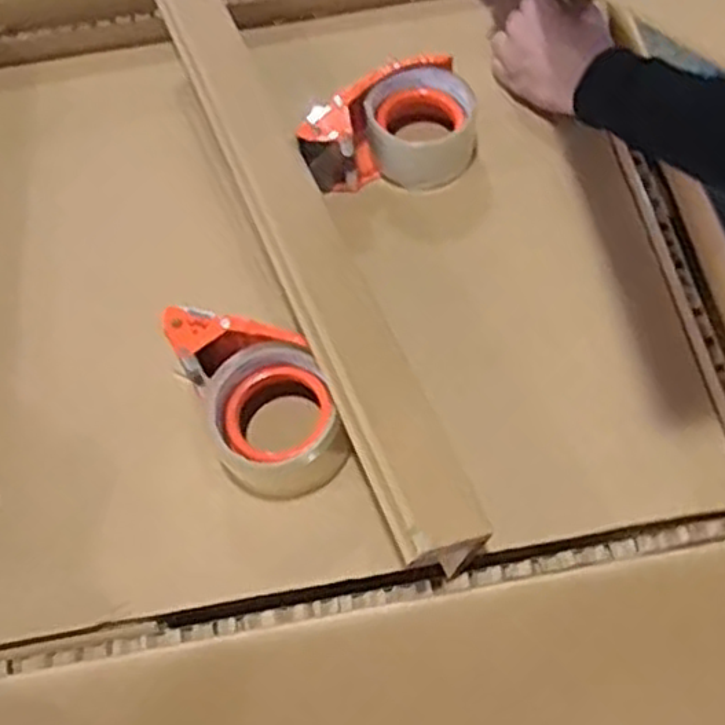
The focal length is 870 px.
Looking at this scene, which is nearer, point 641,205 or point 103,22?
point 641,205

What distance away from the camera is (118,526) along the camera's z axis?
1.947 feet

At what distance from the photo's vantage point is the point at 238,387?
58.6 centimetres

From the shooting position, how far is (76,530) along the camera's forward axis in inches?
23.46

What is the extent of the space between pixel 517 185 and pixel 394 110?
0.115 meters

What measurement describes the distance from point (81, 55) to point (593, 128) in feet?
1.488

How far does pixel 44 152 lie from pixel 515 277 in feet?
1.378

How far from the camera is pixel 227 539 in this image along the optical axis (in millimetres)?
576

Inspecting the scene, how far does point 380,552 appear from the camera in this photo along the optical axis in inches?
21.86

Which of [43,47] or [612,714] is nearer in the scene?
[612,714]

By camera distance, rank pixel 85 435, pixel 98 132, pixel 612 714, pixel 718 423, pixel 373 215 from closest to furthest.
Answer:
pixel 612 714 → pixel 718 423 → pixel 85 435 → pixel 373 215 → pixel 98 132

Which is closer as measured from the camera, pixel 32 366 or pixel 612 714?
pixel 612 714

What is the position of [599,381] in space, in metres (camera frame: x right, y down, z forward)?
(0.170, 0.014, 0.611)

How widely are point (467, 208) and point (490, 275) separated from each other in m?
0.069

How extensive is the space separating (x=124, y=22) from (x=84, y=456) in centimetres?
40.0

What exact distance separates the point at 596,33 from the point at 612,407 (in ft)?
0.991

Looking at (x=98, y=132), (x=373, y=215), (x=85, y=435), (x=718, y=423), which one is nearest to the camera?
(x=718, y=423)

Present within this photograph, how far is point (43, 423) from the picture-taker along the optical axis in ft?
2.126

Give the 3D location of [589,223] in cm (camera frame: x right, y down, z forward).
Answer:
(17.6, -10.8, 66.1)

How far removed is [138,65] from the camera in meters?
0.797

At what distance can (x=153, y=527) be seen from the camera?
0.588 m

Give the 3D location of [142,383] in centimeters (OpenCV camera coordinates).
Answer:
(-16.2, 1.5, 65.5)

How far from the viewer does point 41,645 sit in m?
0.547
